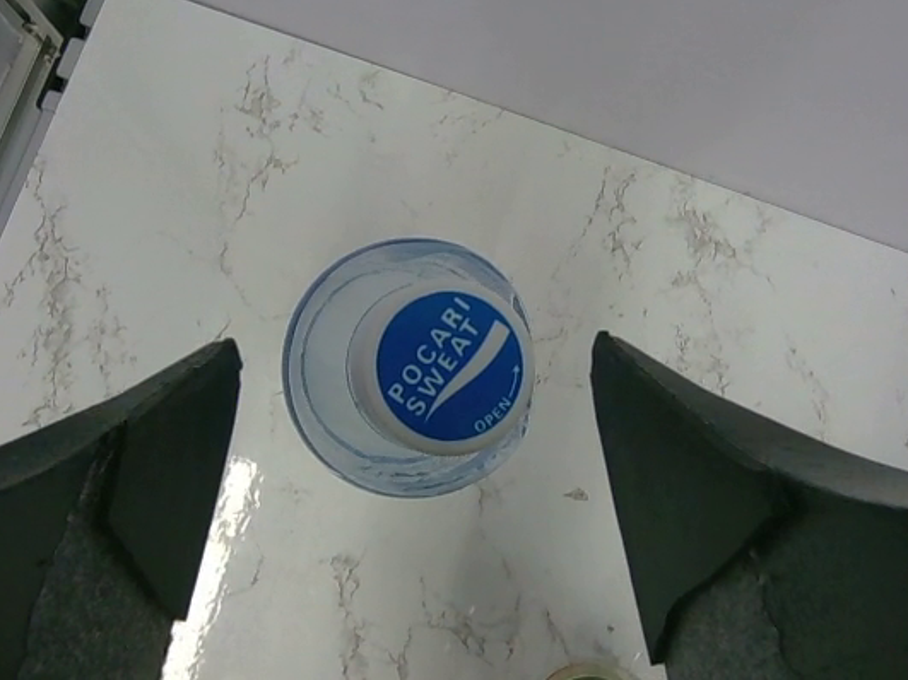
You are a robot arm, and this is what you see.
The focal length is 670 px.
The Pocari bottle is located 4 centimetres from the end effector's fingertips.
